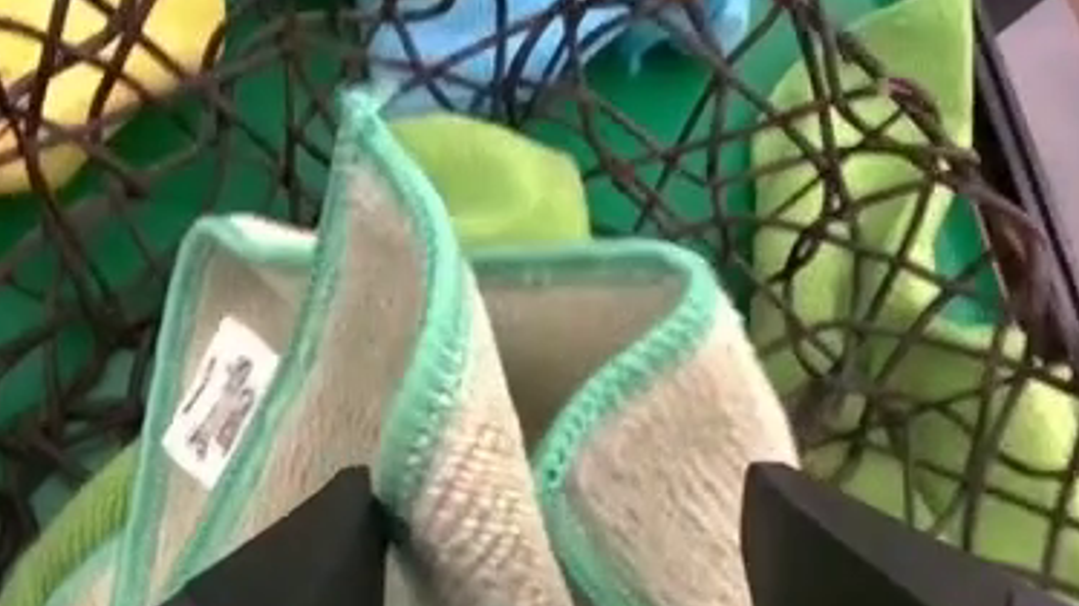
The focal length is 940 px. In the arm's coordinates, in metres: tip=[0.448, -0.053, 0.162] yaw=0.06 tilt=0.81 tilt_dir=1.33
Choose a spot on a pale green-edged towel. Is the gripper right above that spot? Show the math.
Pale green-edged towel: pixel (503, 471)
Where the gripper would land: (559, 525)
Error right in the image ≈ -0.009 m
Error up in the image ≈ 0.004 m
Image right, in the arm's axes = (cos(yaw), sin(yaw)) = (cos(0.06), sin(0.06)) = (0.998, 0.060)
Image up, in the arm's axes = (-sin(yaw), cos(yaw)) = (-0.060, 0.998)
Move = error right × image right + error up × image up = -0.009 × (0.998, 0.060) + 0.004 × (-0.060, 0.998) = (-0.009, 0.003) m
Goal = tip + move = (0.448, -0.053) + (-0.009, 0.003) = (0.439, -0.050) m
Length of the move = √((-0.009)² + 0.003²) = 0.009 m
Lined up (within 0.02 m)? 0.009 < 0.02, so yes
